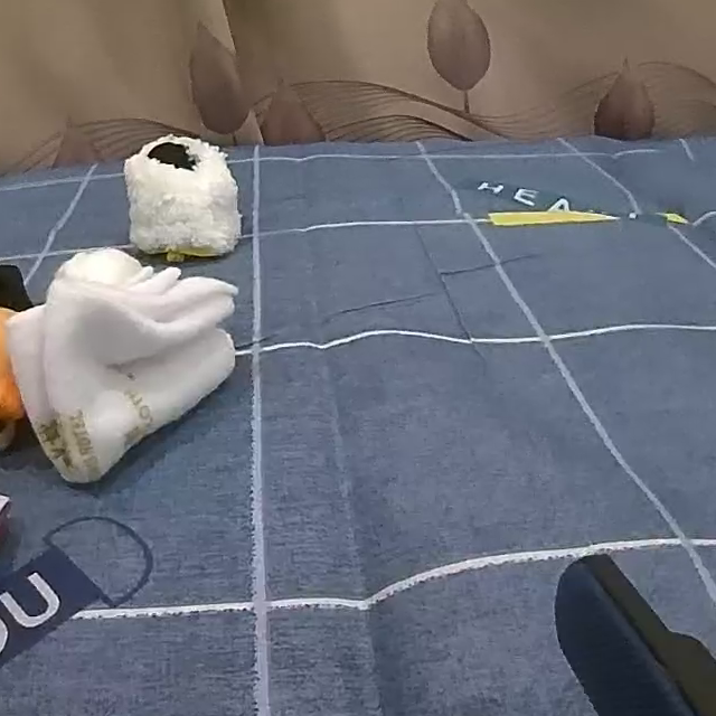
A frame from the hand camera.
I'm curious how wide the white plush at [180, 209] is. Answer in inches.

2.2 inches.

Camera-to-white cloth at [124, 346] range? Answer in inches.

8.4 inches.

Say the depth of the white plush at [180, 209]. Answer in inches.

13.5 inches.

